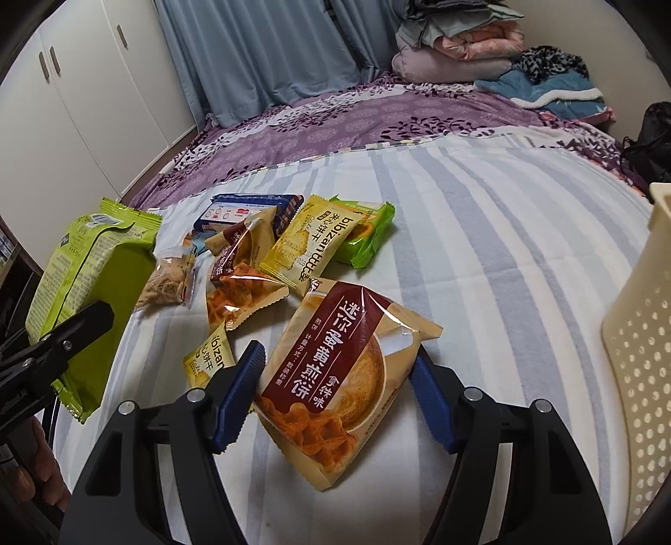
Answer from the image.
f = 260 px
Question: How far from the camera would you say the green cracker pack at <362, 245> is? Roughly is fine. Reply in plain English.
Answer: Looks like 7 inches.

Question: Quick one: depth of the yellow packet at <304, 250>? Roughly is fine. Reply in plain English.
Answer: Estimated at 7 inches.

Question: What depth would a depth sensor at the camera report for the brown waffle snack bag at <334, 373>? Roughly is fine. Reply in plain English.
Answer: The brown waffle snack bag at <334, 373> sits about 4 inches away.

